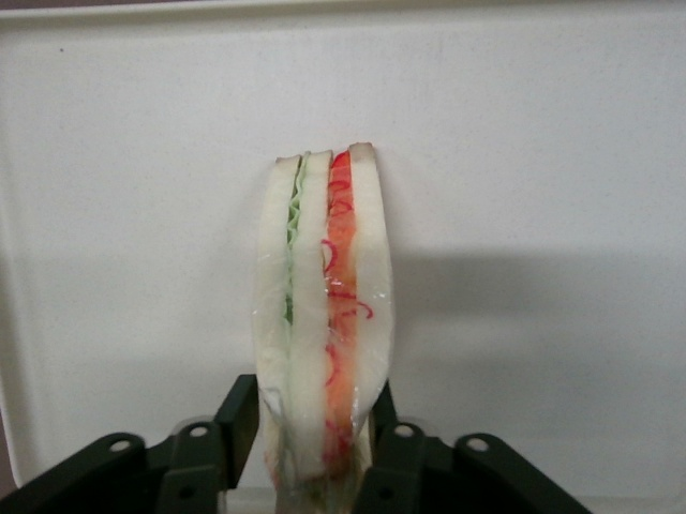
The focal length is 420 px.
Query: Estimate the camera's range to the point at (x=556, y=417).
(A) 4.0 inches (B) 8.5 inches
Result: (B) 8.5 inches
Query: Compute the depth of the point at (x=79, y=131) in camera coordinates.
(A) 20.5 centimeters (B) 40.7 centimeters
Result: (A) 20.5 centimeters
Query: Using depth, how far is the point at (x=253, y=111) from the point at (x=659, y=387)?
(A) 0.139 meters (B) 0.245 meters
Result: (B) 0.245 meters
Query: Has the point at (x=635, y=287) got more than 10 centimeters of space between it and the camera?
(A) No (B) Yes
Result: (B) Yes
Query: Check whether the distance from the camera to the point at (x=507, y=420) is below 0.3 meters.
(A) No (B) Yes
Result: (B) Yes
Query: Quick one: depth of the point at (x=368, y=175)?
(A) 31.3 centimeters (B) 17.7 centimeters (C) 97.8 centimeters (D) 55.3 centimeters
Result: (B) 17.7 centimeters
